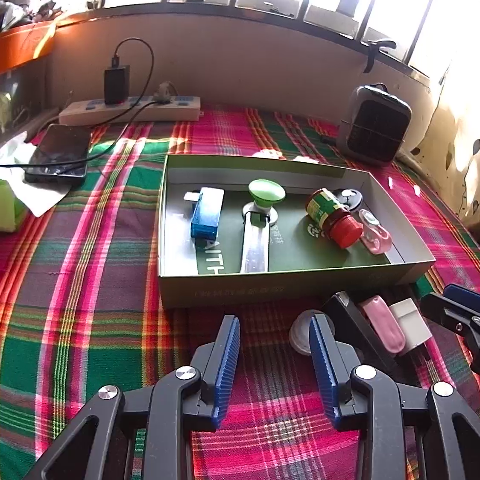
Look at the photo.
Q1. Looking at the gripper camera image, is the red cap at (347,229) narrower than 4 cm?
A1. yep

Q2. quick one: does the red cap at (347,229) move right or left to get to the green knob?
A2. left

